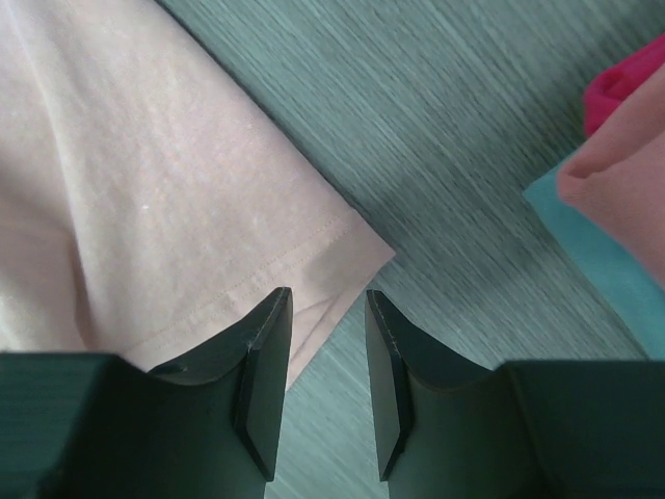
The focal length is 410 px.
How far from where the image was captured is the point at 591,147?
113mm

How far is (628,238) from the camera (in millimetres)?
102

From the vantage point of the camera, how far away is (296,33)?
6.06 inches

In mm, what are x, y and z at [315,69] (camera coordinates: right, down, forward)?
(-7, -70, 157)

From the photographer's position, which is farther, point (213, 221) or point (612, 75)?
point (213, 221)

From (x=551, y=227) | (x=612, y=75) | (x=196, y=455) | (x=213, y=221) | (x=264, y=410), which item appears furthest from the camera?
(x=213, y=221)

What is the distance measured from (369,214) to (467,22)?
0.080 m

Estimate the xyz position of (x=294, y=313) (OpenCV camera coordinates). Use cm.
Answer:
(-1.8, 2.9, 18.4)

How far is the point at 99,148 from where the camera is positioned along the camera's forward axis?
162 mm

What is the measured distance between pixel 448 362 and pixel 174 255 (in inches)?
5.38

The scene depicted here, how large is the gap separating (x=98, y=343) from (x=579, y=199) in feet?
0.658

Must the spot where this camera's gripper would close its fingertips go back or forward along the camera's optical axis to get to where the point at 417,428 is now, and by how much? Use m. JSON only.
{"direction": "back", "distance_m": 0.093}

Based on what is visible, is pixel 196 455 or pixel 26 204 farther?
pixel 26 204

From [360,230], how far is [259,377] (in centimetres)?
9.7

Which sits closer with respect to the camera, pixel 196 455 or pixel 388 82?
pixel 196 455

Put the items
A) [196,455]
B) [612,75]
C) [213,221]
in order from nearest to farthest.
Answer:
1. [196,455]
2. [612,75]
3. [213,221]

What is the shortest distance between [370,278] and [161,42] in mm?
125

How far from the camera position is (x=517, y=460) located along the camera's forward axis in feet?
0.113

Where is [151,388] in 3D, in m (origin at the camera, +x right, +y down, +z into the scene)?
(-0.019, 0.015, 0.043)

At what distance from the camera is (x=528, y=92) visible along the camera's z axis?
0.494ft

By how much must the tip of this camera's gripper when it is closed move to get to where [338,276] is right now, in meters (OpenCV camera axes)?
(0.005, -0.006, 0.028)

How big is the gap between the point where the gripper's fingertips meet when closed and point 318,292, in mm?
31

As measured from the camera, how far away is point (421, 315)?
18.0cm

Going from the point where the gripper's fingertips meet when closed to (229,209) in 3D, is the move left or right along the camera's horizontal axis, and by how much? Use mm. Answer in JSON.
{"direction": "left", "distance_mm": 41}

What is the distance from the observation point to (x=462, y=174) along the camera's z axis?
0.161 meters

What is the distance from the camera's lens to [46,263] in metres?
0.172

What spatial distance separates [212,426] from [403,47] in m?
0.144
